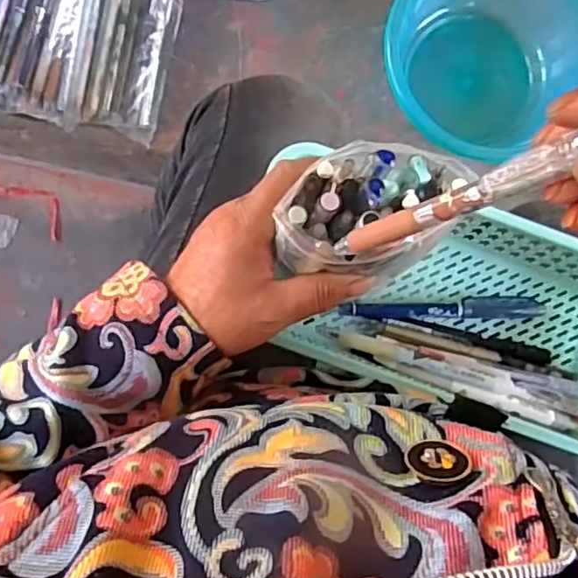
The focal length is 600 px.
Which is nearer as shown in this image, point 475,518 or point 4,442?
point 475,518

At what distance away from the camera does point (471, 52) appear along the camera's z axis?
72.6 cm

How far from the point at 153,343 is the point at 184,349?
0.02 m

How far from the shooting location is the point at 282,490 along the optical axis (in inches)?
8.14

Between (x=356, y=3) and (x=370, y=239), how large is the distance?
21.59 inches

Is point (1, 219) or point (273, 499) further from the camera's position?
point (1, 219)

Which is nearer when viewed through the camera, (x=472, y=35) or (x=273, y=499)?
(x=273, y=499)

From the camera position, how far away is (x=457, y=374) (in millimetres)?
390

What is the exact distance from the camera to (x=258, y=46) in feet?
2.32

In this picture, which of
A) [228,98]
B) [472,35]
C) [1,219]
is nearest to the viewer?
[228,98]

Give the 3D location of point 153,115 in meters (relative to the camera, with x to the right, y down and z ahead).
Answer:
(-0.151, -0.187, 0.668)

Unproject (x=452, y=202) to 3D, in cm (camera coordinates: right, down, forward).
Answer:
(5.9, -3.1, 22.7)

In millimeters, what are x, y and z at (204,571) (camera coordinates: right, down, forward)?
(-26, 87, 179)

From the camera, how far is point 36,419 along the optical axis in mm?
280

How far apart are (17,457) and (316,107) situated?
31.0cm

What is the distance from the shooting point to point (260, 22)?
2.321 ft

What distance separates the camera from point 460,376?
390mm

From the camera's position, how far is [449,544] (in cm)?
19.0

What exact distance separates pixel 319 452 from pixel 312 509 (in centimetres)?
2.8

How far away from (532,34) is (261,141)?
440 mm

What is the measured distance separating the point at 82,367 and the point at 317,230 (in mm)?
135

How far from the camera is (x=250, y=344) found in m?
0.31

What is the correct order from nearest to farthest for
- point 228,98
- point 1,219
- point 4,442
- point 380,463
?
1. point 380,463
2. point 4,442
3. point 228,98
4. point 1,219
